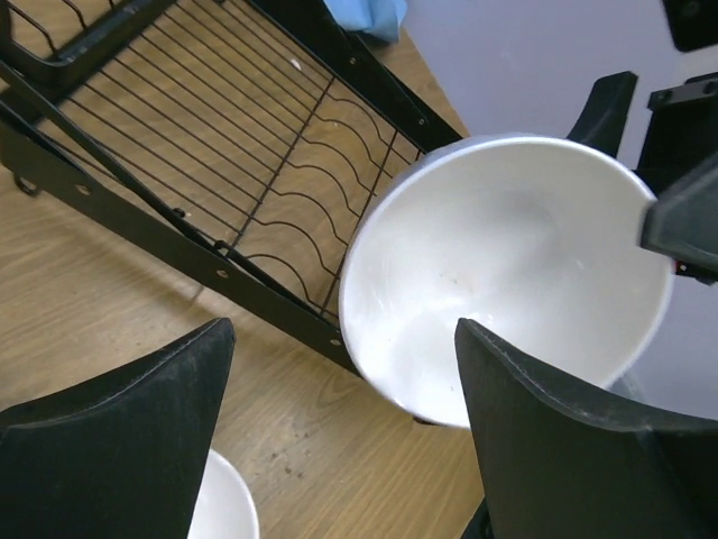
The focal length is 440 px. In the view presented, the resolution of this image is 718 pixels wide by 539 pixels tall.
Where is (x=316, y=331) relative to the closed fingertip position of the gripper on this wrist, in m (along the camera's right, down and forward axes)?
(-0.026, 0.022, 0.170)

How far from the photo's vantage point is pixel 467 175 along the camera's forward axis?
153mm

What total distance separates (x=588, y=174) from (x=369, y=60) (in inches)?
13.79

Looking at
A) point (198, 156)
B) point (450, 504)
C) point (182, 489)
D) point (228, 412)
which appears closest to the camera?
point (182, 489)

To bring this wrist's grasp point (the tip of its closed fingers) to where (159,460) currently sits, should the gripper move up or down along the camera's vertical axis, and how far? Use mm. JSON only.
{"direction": "down", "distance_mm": 22}

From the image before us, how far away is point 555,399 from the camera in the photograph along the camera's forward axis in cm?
8.1

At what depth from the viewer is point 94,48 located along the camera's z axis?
0.221 meters

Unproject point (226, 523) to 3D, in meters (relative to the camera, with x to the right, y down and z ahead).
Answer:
(-0.076, 0.139, 0.243)

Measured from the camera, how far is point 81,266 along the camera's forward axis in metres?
0.297

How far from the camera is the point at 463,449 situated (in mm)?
442

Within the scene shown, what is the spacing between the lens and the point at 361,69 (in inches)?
17.58

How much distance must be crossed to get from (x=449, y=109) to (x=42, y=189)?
1.650 ft

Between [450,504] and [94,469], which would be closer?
[94,469]

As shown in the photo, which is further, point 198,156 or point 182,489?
point 198,156

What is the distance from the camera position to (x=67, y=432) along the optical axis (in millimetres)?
67

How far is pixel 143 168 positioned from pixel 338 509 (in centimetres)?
30.9

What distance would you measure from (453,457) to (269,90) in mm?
406

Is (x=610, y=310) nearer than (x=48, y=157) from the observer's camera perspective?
Yes

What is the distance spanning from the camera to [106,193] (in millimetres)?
256

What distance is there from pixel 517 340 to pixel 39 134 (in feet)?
0.882

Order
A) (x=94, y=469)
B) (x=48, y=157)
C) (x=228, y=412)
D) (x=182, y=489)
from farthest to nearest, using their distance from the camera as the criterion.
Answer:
(x=228, y=412)
(x=48, y=157)
(x=182, y=489)
(x=94, y=469)

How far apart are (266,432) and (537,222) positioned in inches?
10.11

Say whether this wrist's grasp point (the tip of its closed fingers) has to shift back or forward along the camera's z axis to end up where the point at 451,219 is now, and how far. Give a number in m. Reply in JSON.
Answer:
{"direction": "forward", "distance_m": 0.024}

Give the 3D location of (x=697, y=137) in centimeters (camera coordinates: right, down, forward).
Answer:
(16.6, -6.8, 21.5)

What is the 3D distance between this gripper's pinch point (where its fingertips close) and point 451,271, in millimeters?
62

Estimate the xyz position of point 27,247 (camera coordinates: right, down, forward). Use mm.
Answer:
(-218, -18, 282)

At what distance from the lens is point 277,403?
347 millimetres
